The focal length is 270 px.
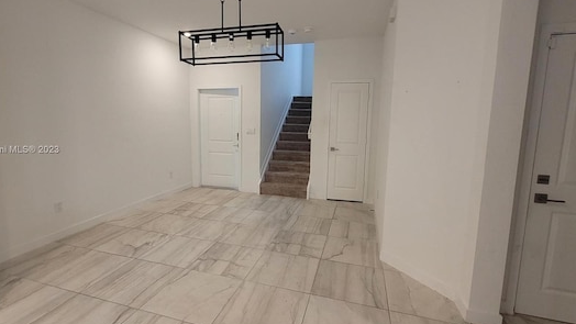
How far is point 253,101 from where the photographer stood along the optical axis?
5.17m

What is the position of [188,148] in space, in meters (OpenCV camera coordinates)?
(-2.04, -0.28, 5.43)

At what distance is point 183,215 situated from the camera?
13.2ft

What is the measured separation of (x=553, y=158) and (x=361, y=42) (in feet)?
11.0

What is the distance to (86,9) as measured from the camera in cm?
315

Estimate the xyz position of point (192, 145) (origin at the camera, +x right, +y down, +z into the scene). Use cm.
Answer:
(-198, -35, 550)

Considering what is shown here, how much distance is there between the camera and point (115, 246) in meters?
3.01

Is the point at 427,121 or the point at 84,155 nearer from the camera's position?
the point at 427,121

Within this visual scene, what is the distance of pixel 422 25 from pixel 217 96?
3917mm

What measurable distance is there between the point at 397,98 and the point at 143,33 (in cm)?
384

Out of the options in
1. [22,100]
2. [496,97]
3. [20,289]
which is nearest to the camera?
[496,97]

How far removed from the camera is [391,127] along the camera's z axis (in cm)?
280

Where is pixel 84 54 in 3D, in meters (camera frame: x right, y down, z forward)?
(-2.54, -1.34, 3.18)

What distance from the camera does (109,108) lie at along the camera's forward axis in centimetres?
360

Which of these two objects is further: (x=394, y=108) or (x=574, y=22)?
(x=394, y=108)

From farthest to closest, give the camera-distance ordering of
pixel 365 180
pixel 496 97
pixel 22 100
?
pixel 365 180 > pixel 22 100 > pixel 496 97

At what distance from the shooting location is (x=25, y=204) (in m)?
2.72

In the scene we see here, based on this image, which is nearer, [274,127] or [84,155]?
[84,155]

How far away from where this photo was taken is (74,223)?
10.7 ft

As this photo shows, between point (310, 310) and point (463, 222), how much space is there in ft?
4.45

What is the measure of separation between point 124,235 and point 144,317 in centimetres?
163

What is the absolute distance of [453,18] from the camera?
2.19 metres

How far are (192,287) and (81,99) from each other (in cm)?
269
